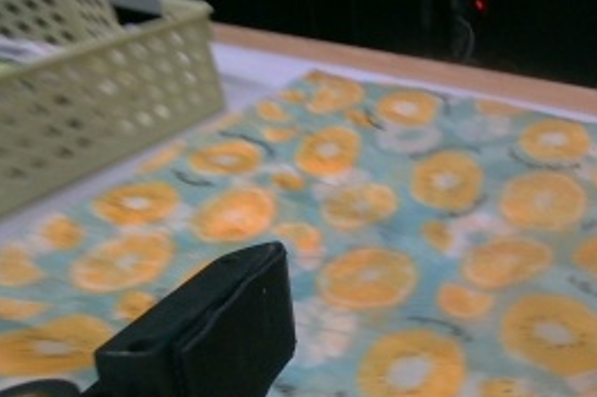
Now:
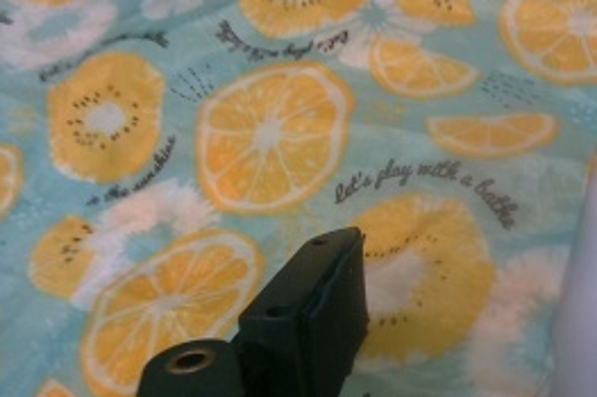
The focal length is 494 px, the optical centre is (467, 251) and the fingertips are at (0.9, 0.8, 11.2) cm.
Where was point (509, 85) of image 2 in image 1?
out of view
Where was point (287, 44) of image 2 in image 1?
[546, 164]
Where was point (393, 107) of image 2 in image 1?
out of view
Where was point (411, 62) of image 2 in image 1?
out of view
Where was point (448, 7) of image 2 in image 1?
out of view
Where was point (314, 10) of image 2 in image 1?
[559, 152]
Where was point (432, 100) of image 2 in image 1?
out of view
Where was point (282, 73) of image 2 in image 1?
[546, 175]
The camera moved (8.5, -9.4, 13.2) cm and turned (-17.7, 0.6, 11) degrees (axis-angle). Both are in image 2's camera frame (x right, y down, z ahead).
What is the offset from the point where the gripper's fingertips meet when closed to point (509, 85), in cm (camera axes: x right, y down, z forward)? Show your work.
In image 1: out of view, so can't triangulate
Estimated depth ~ 14.2 cm
Right of the camera = (x - centre x) * depth / focal length = (509 - 467) * 14.2 / 494 = 1.2 cm
Down from the camera = (y - centre y) * depth / focal length = (85 - 251) * 14.2 / 494 = -4.8 cm
Offset = (right, down, depth) - fingertips = (1.2, -4.8, 14.2) - (0.9, 0.8, 11.2) = (0.3, -5.6, 3.0) cm
Between the fingers? no
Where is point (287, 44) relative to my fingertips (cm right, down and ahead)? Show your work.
In image 1: (546, 164)
Lens distortion: small
With the camera's turn undone = (546, 164) rotated by (17.7, -0.6, -11) degrees = (514, -22)
Shift in x = 514 - 287 = 227 px
Pixels from centre = 514 - 467 = 47 px
Depth = (focal length * move right - pixels from centre * move ahead) / shift = (494 * 8.5 - 47 * 13.2) / 227 = (4199 - 620.4) / 227 = 3578.6 / 227 = 15.8 cm
Right of the camera = (x - centre x) * depth / focal length = (287 - 467) * 15.8 / 494 = -5.8 cm
Down from the camera = (y - centre y) * depth / focal length = (44 - 251) * 15.8 / 494 = -6.6 cm
Offset = (right, down, depth) - fingertips = (-5.8, -6.6, 15.8) - (0.9, 0.8, 11.2) = (-6.7, -7.4, 4.6) cm
Between the fingers? no
